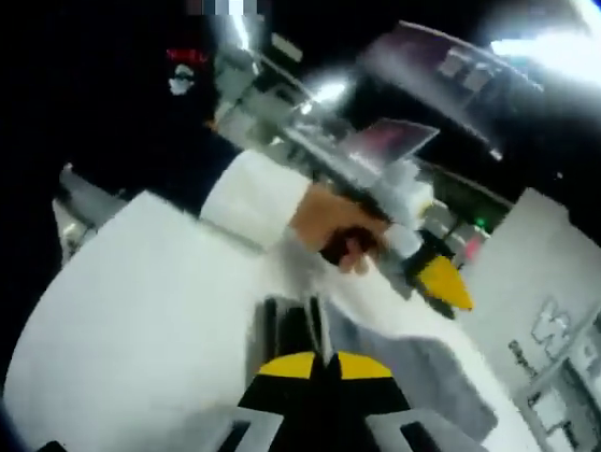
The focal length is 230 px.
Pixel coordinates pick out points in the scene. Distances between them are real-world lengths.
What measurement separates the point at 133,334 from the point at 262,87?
461.6 cm

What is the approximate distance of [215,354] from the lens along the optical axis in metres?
0.111

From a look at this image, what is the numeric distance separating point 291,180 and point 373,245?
115mm

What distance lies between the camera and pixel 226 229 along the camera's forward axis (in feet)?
0.735

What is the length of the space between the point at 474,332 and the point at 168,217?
2.699 metres

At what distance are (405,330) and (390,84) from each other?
2.231 feet

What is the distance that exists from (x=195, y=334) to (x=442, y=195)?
14.437ft

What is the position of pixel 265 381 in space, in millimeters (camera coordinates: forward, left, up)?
(75, 15, -61)

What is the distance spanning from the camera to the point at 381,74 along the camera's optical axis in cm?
59.0

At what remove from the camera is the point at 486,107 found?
0.386 m

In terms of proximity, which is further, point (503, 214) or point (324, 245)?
point (503, 214)

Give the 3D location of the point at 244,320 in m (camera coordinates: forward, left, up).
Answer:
(0.150, 0.041, -0.066)

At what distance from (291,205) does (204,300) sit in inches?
4.75

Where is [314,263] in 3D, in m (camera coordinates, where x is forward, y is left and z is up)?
(0.320, -0.020, -0.052)

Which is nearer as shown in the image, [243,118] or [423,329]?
[423,329]

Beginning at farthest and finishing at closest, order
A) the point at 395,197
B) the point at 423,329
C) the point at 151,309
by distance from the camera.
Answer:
the point at 423,329 > the point at 395,197 > the point at 151,309

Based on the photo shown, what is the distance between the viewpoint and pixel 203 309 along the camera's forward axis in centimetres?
13.3

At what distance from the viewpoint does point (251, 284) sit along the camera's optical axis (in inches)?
7.45

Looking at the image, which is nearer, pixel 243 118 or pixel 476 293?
pixel 476 293

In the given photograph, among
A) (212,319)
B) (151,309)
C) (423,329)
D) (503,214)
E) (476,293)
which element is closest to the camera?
(151,309)

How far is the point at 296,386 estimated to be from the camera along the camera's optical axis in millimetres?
73

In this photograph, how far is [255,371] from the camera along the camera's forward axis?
117 mm

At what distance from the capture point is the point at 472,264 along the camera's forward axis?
2.015m
